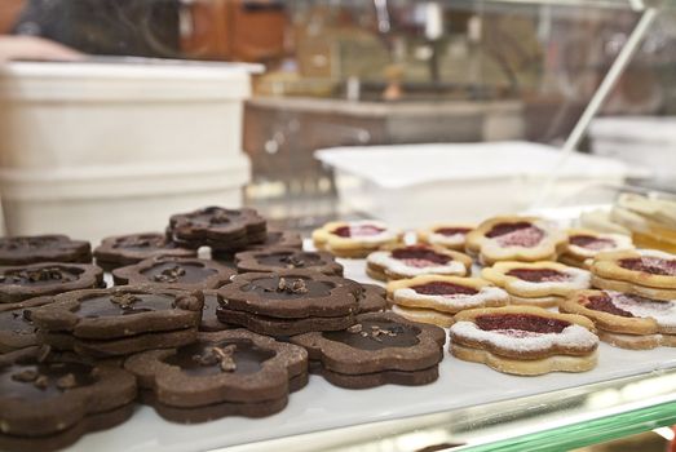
Find the real distance, not the image one, between the round linzer cookie located at (x=220, y=376) and the raspberry jam filling located at (x=520, y=324). Answer in mm. Write numbers in words. One hundred eighty-two millimetres
Give the 3D distance separating the spot at (x=220, y=176) and the chocolate glaze topping located at (x=220, y=358). Answer in mm. Write numbers in words. Three hundred eighty-five millimetres
What's the range from the camera to the chocolate glaze topping located at (x=220, y=358) (mm)? Write numbers in words. Five hundred forty-eight millimetres
How far away does the round linzer cookie located at (x=220, y=376) sit from the point where this was shot (mm)? Write numbers in words. Five hundred thirty-one millimetres
Tell me the distance between the camera and the raspberry jam filling located at (x=520, y=324). Answer in mm. Write numbers in words. Six hundred twenty-six millimetres
